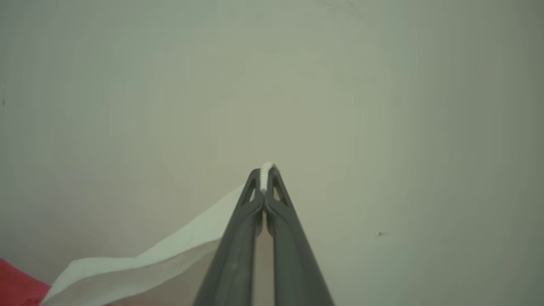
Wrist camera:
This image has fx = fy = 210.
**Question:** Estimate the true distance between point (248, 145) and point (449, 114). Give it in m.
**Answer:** 0.301 m

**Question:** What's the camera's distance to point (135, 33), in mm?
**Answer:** 289 mm

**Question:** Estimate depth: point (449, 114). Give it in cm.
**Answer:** 30.4 cm

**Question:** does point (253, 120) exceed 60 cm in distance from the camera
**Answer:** no

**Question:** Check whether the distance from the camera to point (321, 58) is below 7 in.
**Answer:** no

